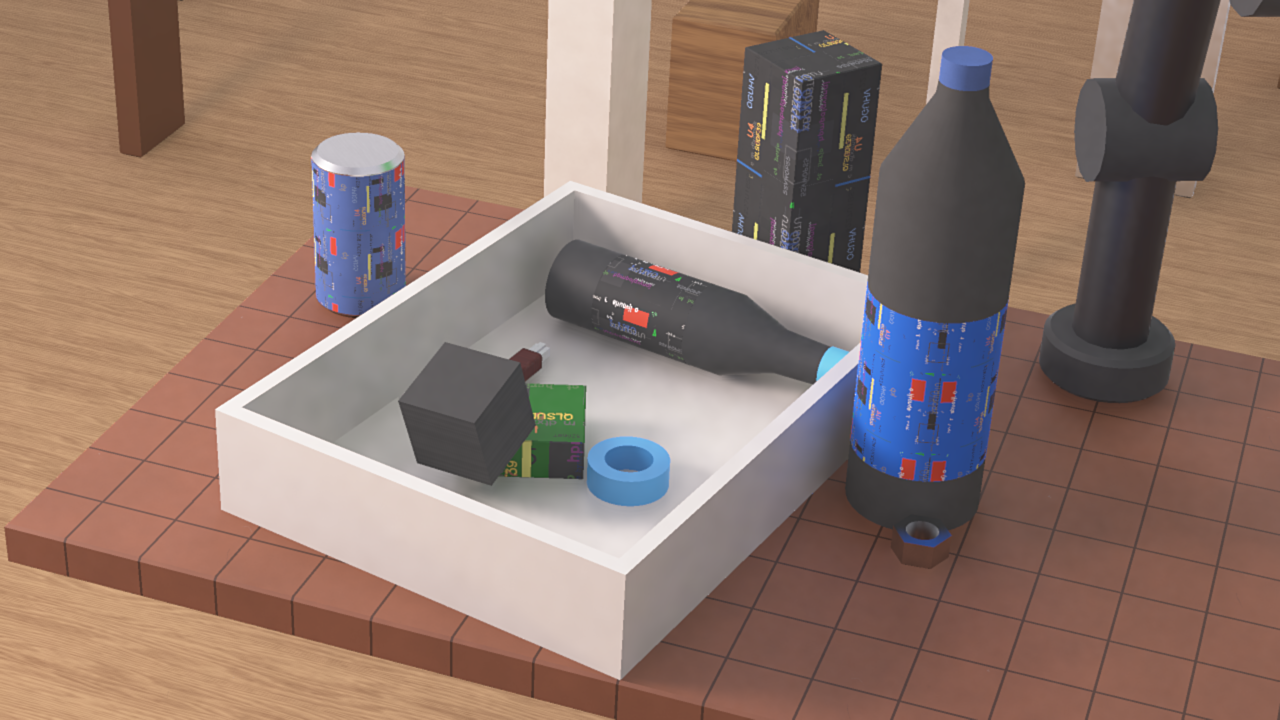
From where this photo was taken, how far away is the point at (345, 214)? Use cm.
161 cm
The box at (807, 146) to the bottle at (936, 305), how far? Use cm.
26 cm
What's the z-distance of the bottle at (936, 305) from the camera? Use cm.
137 cm
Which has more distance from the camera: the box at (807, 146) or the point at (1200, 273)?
The point at (1200, 273)
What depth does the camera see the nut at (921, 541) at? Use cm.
142 cm
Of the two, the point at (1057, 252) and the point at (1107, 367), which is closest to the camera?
The point at (1107, 367)
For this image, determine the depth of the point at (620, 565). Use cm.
128 cm
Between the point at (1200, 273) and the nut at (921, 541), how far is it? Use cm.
214 cm
